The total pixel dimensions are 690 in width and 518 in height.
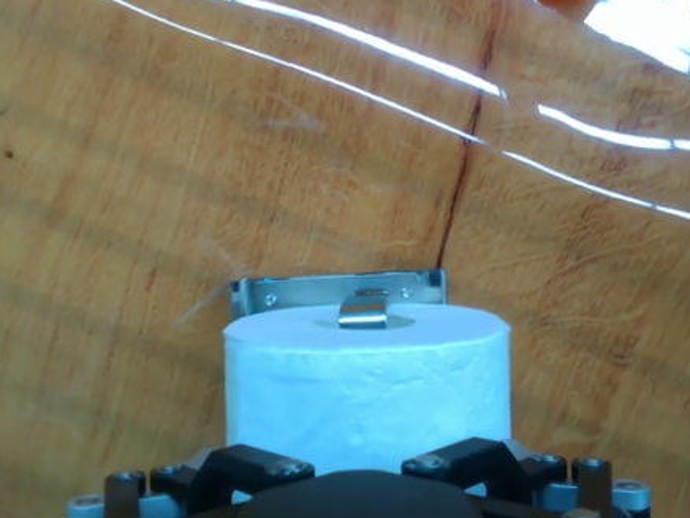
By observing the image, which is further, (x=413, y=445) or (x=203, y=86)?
(x=203, y=86)

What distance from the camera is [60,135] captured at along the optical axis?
338 mm

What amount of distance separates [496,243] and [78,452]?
222mm

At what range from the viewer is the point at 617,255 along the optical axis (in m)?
0.347

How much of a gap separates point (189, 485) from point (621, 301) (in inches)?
9.94

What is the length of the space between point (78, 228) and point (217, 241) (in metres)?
0.064

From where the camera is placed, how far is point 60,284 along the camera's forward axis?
34.1cm

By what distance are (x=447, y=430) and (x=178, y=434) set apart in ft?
0.536

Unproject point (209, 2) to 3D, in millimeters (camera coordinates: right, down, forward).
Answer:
(-63, -120, 338)

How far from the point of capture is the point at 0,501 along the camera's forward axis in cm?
34.5

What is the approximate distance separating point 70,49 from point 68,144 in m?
0.044

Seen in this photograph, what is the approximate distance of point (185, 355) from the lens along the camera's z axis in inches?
13.55

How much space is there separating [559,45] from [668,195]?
0.091 metres

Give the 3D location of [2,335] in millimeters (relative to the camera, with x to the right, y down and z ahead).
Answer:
(-159, 35, 341)

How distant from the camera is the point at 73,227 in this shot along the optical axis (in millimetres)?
340

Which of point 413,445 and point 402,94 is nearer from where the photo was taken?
point 413,445

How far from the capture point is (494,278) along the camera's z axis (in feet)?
1.137

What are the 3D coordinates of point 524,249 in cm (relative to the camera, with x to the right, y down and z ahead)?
(8.8, -0.5, 34.6)

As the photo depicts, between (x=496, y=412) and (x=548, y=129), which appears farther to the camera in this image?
(x=548, y=129)

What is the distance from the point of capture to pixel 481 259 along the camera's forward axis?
0.346 metres

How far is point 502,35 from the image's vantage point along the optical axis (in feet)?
1.123
